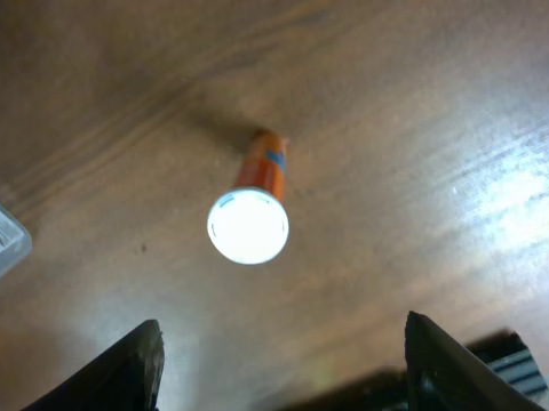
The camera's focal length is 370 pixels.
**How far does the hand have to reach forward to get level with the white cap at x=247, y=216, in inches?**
2.8 inches

